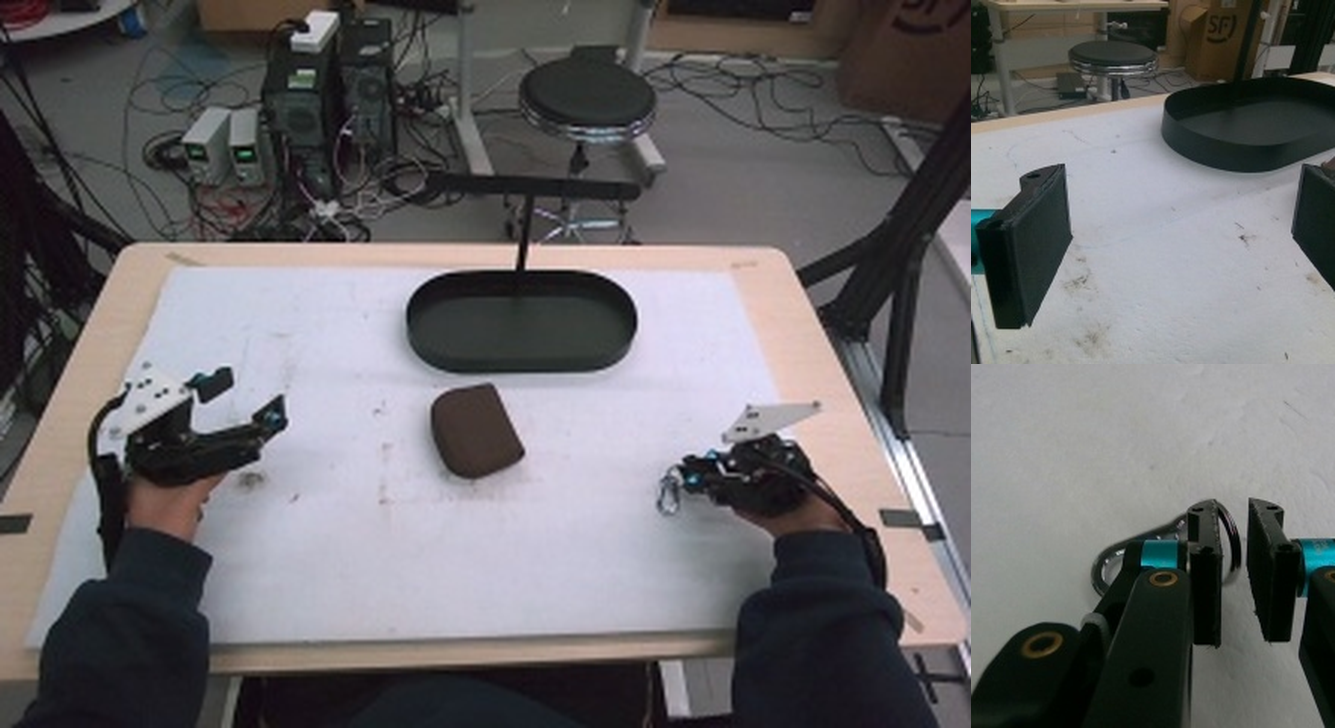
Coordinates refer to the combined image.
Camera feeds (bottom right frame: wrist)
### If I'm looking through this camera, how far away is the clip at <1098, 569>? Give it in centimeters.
12

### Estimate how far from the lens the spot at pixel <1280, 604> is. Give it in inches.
3

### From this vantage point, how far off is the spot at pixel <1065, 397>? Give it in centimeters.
16

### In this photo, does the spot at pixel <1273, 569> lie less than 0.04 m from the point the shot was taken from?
No

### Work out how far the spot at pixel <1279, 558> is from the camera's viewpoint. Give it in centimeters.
8

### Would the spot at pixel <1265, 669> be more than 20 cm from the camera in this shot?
No

